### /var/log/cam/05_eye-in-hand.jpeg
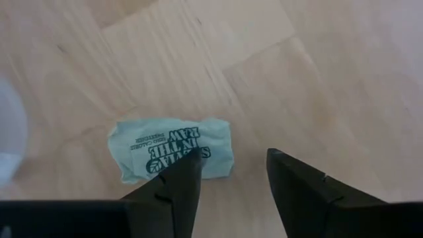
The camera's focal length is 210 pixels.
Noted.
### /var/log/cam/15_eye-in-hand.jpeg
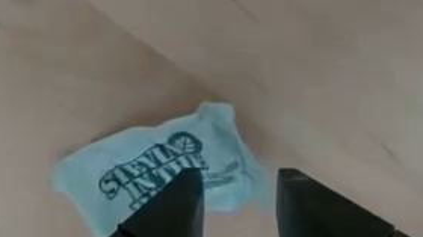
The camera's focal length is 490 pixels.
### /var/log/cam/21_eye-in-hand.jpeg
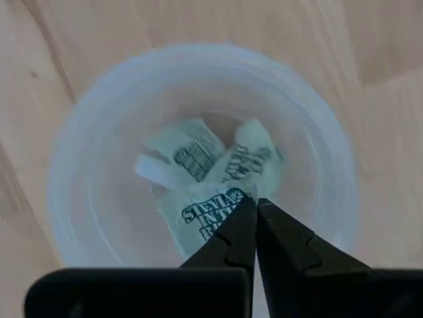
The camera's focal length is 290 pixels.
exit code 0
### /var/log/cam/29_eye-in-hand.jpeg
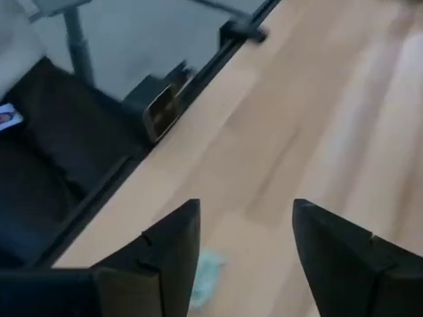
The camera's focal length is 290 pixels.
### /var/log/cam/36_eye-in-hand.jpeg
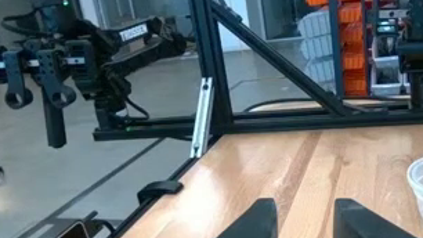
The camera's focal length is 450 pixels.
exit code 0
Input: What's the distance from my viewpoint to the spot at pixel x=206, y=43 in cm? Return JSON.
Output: {"answer_cm": 78.8}
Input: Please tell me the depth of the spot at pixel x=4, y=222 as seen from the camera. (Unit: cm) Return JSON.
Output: {"answer_cm": 267.9}
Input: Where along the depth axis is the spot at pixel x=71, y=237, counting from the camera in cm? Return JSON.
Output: {"answer_cm": 44.5}
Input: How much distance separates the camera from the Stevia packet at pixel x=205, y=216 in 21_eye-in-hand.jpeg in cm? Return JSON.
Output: {"answer_cm": 13.3}
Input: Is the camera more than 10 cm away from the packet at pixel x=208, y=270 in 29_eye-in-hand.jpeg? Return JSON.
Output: {"answer": true}
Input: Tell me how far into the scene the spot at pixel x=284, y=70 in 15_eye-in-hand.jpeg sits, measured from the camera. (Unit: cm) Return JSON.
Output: {"answer_cm": 11.8}
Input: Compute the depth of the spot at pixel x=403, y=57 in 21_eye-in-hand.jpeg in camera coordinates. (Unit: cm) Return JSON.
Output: {"answer_cm": 13.5}
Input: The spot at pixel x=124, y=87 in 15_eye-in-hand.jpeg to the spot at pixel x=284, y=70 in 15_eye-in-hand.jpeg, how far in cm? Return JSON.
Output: {"answer_cm": 3.9}
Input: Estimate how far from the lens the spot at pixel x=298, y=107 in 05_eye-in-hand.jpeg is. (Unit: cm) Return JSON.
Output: {"answer_cm": 11.6}
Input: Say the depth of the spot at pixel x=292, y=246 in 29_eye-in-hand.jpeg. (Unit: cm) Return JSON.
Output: {"answer_cm": 23.0}
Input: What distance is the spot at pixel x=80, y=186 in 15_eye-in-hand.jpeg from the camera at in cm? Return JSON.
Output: {"answer_cm": 13.4}
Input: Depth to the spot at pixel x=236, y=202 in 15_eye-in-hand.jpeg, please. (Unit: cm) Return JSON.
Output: {"answer_cm": 13.7}
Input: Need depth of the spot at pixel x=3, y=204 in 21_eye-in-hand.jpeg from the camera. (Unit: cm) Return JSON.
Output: {"answer_cm": 15.9}
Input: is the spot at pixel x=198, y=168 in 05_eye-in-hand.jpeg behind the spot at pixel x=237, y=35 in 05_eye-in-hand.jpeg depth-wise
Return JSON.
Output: {"answer": false}
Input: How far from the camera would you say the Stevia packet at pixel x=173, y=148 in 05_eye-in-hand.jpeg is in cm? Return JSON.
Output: {"answer_cm": 11.0}
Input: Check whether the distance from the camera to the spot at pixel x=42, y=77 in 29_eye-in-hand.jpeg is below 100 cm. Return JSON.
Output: {"answer": true}
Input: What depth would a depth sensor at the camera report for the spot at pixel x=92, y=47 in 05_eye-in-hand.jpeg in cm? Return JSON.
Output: {"answer_cm": 11.3}
